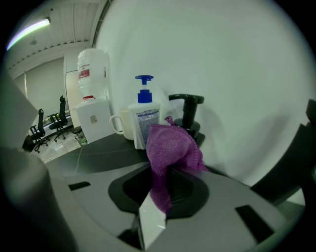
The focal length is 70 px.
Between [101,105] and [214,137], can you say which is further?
[101,105]

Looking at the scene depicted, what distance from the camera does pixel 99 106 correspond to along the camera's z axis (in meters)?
0.527

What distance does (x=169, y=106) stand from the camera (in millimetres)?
173

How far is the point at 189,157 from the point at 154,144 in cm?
5.4

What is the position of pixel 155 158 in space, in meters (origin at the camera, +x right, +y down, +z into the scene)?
(-0.005, 0.044, 0.096)

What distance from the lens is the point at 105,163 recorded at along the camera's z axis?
0.142 metres

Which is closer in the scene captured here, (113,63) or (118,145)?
(118,145)

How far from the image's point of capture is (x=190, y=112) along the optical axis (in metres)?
0.104

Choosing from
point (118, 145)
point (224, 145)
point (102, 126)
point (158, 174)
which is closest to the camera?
point (158, 174)

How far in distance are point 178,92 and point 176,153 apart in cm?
12.0

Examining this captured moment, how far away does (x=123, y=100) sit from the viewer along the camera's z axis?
1.183 ft

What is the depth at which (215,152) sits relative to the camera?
0.127 meters

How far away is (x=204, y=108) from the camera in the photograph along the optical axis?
121 millimetres

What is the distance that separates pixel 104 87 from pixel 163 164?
2.690ft

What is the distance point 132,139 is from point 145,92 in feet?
0.451

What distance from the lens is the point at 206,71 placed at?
96 mm

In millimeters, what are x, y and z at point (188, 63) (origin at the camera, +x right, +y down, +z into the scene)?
(55, -117, 109)
